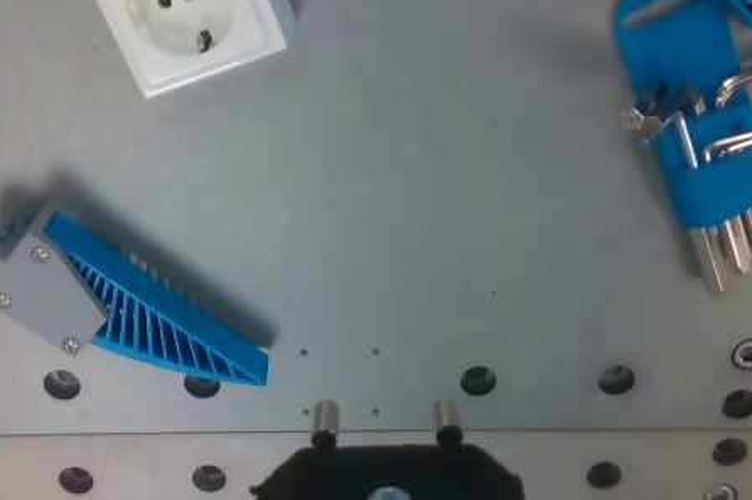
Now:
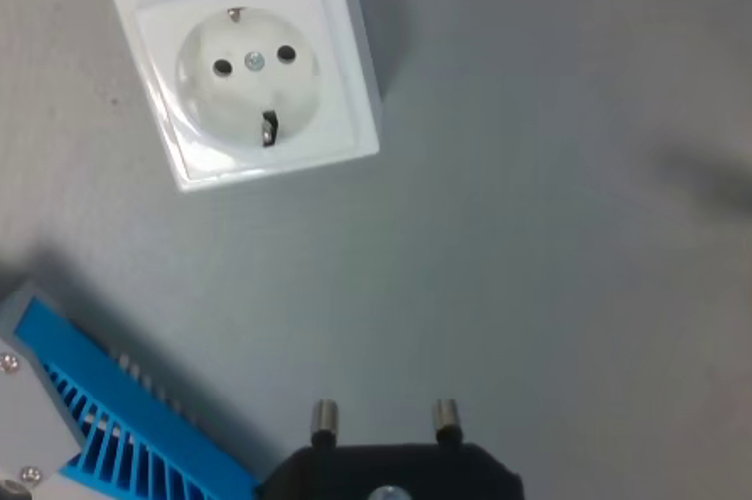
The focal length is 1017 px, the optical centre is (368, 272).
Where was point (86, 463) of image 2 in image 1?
[112, 333]
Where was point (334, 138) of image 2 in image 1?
[251, 40]
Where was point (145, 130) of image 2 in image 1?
[121, 67]
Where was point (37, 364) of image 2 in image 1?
[63, 254]
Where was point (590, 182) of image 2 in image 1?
[470, 62]
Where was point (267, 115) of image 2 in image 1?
[202, 33]
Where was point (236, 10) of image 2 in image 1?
out of view
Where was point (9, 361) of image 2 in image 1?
[41, 252]
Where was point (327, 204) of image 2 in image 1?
[269, 108]
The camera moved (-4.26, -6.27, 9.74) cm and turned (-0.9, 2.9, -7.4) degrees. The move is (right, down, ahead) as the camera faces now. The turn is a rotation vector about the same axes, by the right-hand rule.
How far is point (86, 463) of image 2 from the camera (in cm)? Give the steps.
In image 1: (112, 333)
Lens distortion: small
With the camera's turn undone = (112, 333) rotated by (0.9, -2.9, 7.4) degrees = (52, 281)
Shift in y = 281 − 463 = -182 px
Pixels from centre = 281 − 272 = 9 px
Depth = (focal length × move down − pixels from centre × move ahead) ÷ shift = (1017 × (-6.27) − 9 × 9.74) ÷ (-182) = (-6376.59 − 87.66) ÷ (-182) = -6464.25 ÷ (-182) = 35.5 cm
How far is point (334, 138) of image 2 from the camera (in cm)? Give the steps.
In image 1: (251, 40)
Lens distortion: small
With the camera's turn undone = (251, 40) rotated by (0.9, -2.9, 7.4) degrees = (230, 5)
Shift in y = 5 − 138 = -133 px
Pixels from centre = 5 − 272 = -267 px
Depth = (focal length × move down − pixels from centre × move ahead) ÷ shift = (1017 × (-6.27) − (-267) × 9.74) ÷ (-133) = (-6376.59 − (-2600.58)) ÷ (-133) = -3776.01 ÷ (-133) = 28.4 cm
